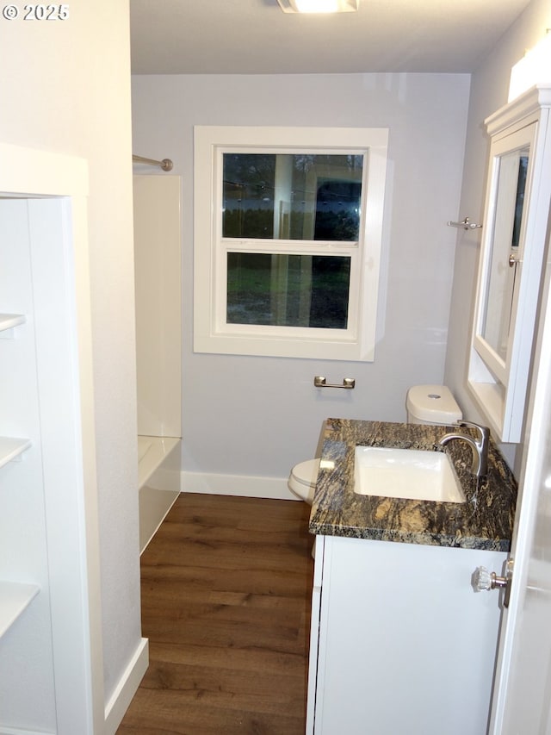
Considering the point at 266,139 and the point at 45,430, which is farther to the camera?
the point at 266,139

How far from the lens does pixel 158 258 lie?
3.66 metres

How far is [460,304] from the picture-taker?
324 cm

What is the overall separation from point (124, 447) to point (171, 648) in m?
0.95

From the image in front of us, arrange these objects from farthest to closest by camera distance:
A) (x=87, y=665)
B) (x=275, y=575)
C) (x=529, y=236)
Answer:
1. (x=275, y=575)
2. (x=87, y=665)
3. (x=529, y=236)

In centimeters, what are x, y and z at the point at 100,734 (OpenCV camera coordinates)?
(-54, 113, 201)

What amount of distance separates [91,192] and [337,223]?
6.61ft

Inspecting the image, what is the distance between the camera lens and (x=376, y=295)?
353cm

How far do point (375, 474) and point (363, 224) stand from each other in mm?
1700

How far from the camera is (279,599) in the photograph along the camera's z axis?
292cm

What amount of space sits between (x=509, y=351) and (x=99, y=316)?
1.13 meters

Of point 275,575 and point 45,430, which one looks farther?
point 275,575

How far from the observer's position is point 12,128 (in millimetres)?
1394

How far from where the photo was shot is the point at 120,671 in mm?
2219

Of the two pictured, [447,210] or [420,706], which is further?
[447,210]

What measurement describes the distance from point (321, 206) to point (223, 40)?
1080mm

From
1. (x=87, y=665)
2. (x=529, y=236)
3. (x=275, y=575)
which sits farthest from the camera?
(x=275, y=575)

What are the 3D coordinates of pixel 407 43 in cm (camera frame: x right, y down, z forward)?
(56, -137, 277)

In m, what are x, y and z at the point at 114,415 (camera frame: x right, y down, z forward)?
(-0.50, 0.15, 2.03)

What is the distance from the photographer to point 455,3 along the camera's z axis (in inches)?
88.9

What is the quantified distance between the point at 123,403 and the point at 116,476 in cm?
23

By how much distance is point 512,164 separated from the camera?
1.83 m

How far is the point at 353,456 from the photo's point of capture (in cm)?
216
